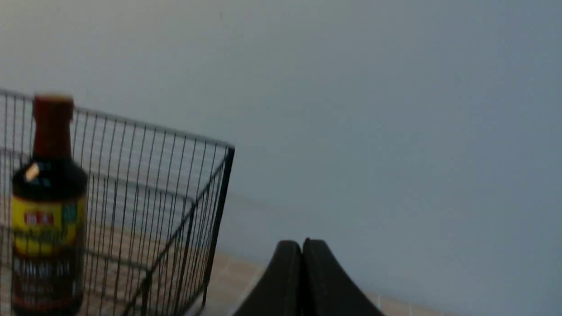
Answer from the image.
Operator: For the surface at x=316, y=64 and the surface at x=28, y=281, whose distance to the camera is larger?
Robot: surface at x=316, y=64
Operator: What's the distance from my viewpoint to the surface at x=219, y=26? Measure in cm. Leave out the unit.
Robot: 60.3
Operator: Work out how far the surface at x=538, y=242 is from the camera's viewpoint. Measure in cm. Leave out the unit.
Robot: 57.9
Operator: closer to camera: the surface at x=313, y=119 or the surface at x=24, y=139?
Robot: surface at x=313, y=119
Operator: The surface at x=538, y=242 from the rack seen at x=171, y=197, distance? Measure in cm. Leave out the unit.
Robot: 56.1
Operator: I want to know how far the rack seen at x=171, y=197 is from the camera. Measure in cm. Leave out the unit.
Robot: 68.5
Operator: How far is the surface at x=212, y=90 from where the picture was taken? Measure in cm. Leave out the unit.
Robot: 62.9
